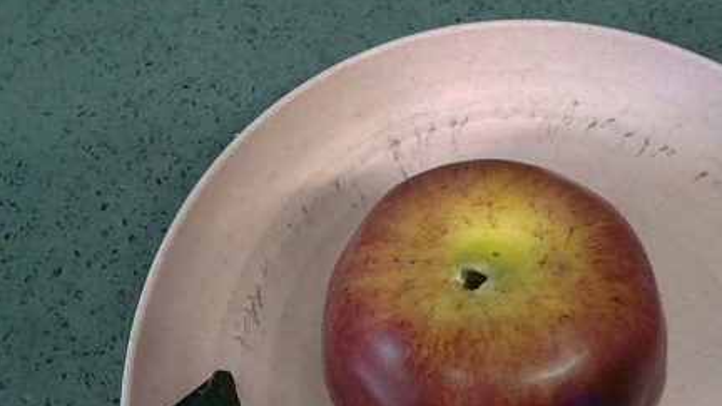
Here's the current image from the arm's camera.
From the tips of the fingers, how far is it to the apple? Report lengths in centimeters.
2.0 centimeters.

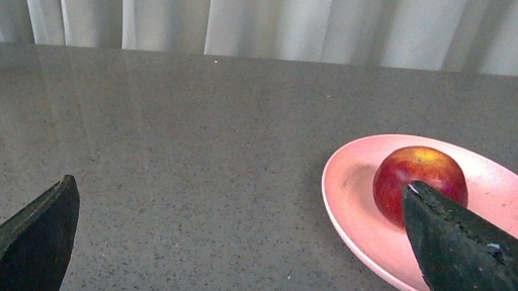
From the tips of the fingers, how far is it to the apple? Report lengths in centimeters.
33.2 centimeters.

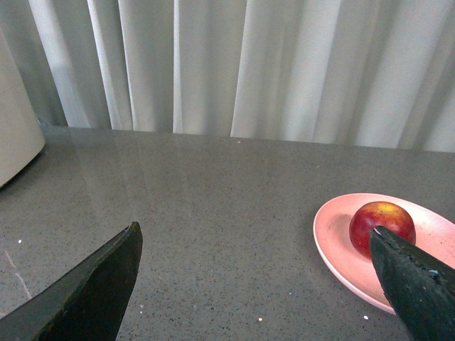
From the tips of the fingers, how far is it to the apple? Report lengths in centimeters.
33.2 centimeters.

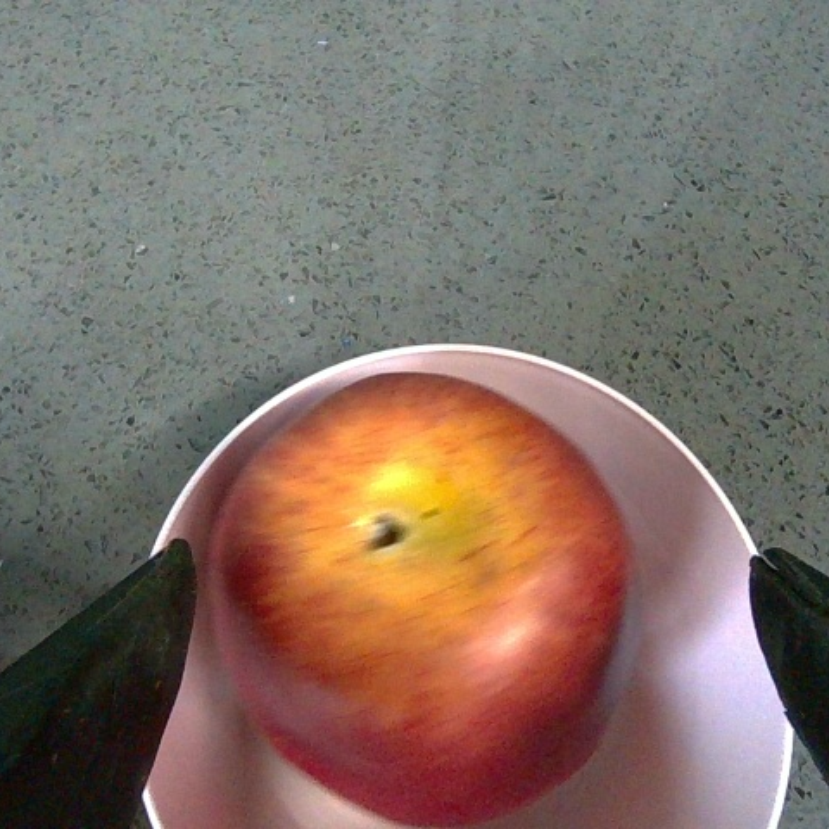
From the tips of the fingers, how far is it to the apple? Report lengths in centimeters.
1.0 centimeters.

